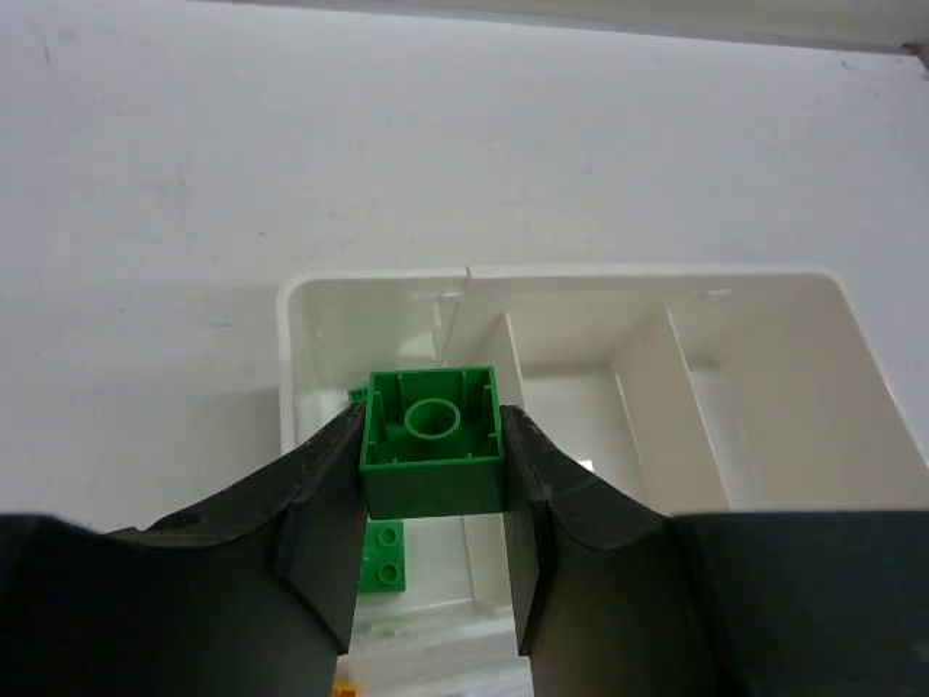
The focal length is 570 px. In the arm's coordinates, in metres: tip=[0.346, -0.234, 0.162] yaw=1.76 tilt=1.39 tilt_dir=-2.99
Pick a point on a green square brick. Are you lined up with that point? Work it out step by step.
Green square brick: at (433, 479)
Where the gripper would land if lowered straight down: (445, 418)
Gap right in the image ≈ -0.005 m
Gap up in the image ≈ -0.022 m
Image right, in the arm's axes = (cos(yaw), sin(yaw)) = (cos(1.76), sin(1.76)) = (-0.188, 0.982)
Image up, in the arm's axes = (-sin(yaw), cos(yaw)) = (-0.982, -0.188)
Move = gap right · image right + gap up · image up = -0.005 · (-0.188, 0.982) + (-0.022) · (-0.982, -0.188) = (0.023, -0.001) m
Goal = tip + move = (0.346, -0.234) + (0.023, -0.001) = (0.369, -0.235) m
Distance to move = √(0.023² + (-0.001)²) = 0.023 m
Lined up (within 0.02 m)? 0.023 ≥ 0.02, so no
